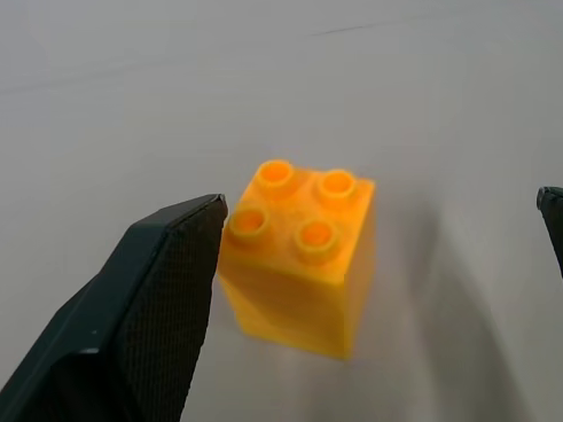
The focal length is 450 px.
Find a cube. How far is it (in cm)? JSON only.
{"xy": [303, 256], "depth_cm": 10.3}
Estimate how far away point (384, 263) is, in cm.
14.4
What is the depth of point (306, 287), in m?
0.10
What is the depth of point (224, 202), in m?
0.10
